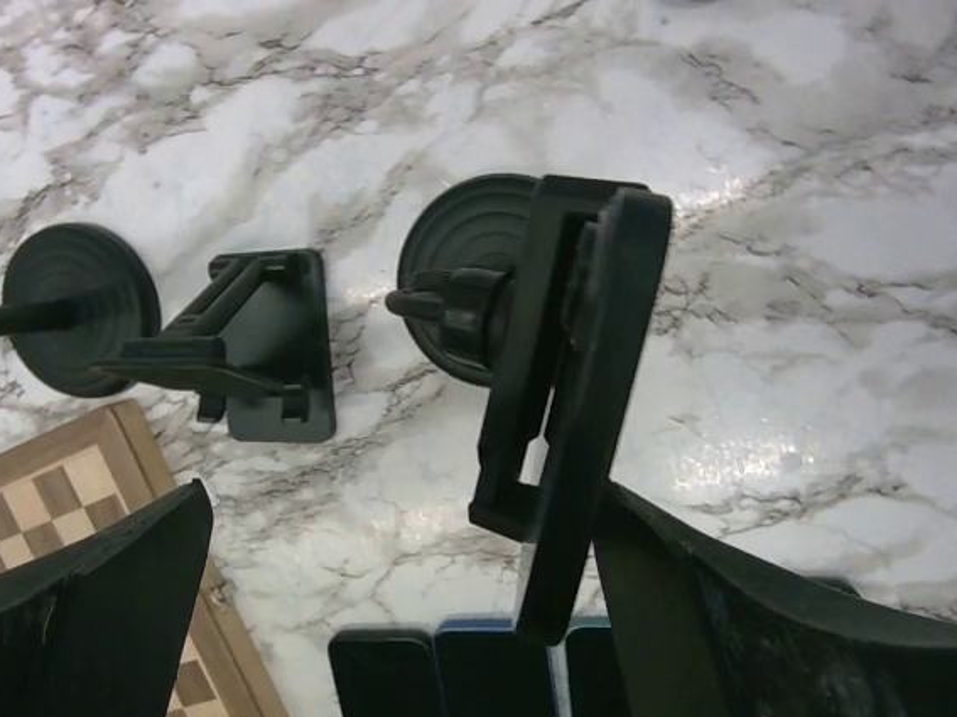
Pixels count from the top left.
Input: How far in the gripper's pointing direction does the black stand at (247, 346) lie beyond the fingertips? Answer in millimeters. Leave out the unit.
Output: 203
Input: is the black stand at (247, 346) more right than the gripper fingers
Output: no
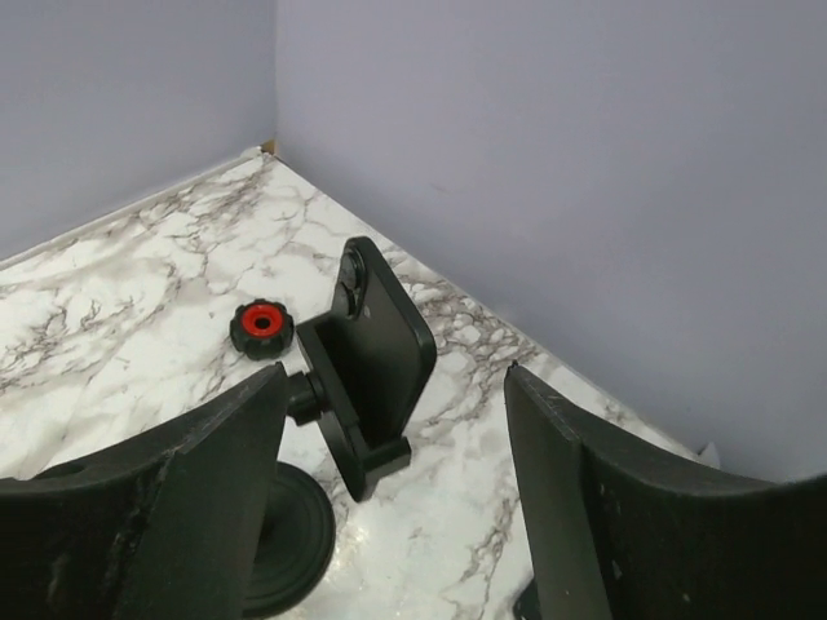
Input: How far in the gripper's pointing direction does the red-and-black knob at (262, 330) lie beyond the fingertips? Answer in millimeters. Leave out the unit.
Output: 206
Input: is the red-and-black knob at (262, 330) more right than the gripper fingers
Output: no
